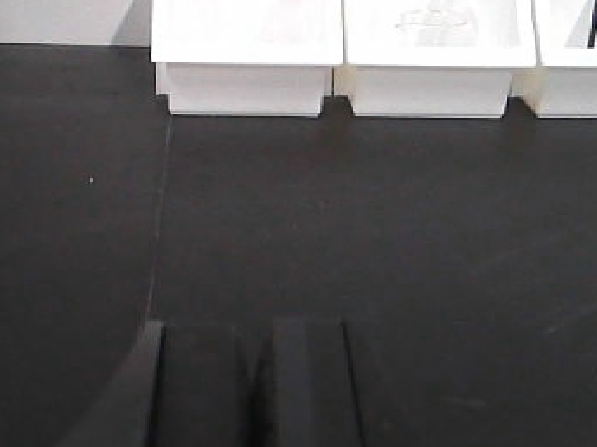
distance camera the spot at pixel (336,134)
In m, please. Answer in a sentence. -> The spot at pixel (336,134) lies at roughly 0.679 meters from the camera.
Which is at less depth: the spot at pixel (16,276) or the spot at pixel (378,227)? Answer in a sentence. -> Of the spot at pixel (378,227) and the spot at pixel (16,276), the one nearer the lens is the spot at pixel (16,276).
Looking at this photo, is the spot at pixel (194,406) or the spot at pixel (51,233) farther from where the picture was taken? Answer in a sentence. -> Between the spot at pixel (194,406) and the spot at pixel (51,233), the object deeper in the scene is the spot at pixel (51,233).
Next, the distance between the spot at pixel (51,233) and the spot at pixel (336,134). In m, please. Answer in a sentence. -> The distance of the spot at pixel (51,233) from the spot at pixel (336,134) is about 0.256 meters.
Could you work out the distance between the spot at pixel (16,276) and the spot at pixel (378,227) in m? Answer in a sentence. -> In the real scene, the spot at pixel (16,276) and the spot at pixel (378,227) are separated by 0.220 meters, point to point.
Which one is closer up, the spot at pixel (431,298) or the spot at pixel (246,87)? Answer in a sentence. -> Of the spot at pixel (431,298) and the spot at pixel (246,87), the one in front from the camera's view is the spot at pixel (431,298).
I want to know how far the spot at pixel (431,298) is from the spot at pixel (194,406). In m, please. Answer in a sentence. -> Going straight from the spot at pixel (431,298) to the spot at pixel (194,406) covers 0.386 meters.
